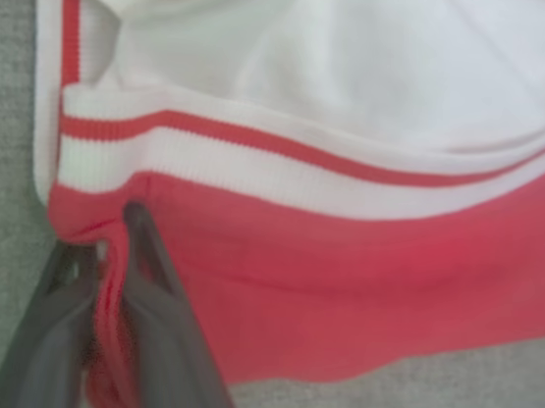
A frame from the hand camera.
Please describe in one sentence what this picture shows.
A dark gripper pinches the edge of a red and white garment with striped ribbed trim, which lies on a grey textured surface.
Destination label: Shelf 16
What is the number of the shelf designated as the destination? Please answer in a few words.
Shelf 16
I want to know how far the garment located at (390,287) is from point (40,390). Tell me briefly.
Roughly 9.2 centimeters in a straight line.
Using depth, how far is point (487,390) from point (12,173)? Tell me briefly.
Just about 14.9 centimeters.
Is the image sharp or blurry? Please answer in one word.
Blurry
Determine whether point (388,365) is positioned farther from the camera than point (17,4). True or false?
True
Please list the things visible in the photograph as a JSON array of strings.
["red and white garment", "dark gripper fingers", "grey textured surface"]
